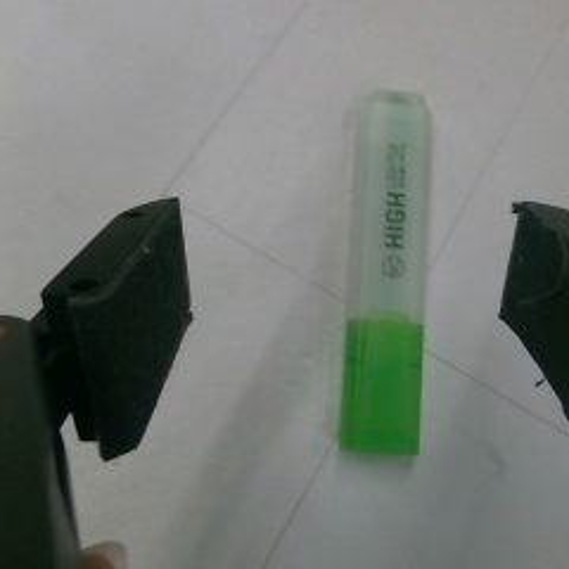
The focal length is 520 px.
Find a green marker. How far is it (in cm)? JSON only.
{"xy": [385, 347], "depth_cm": 15.8}
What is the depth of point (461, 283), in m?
0.18
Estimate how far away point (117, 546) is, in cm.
14.9
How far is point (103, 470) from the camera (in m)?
0.16
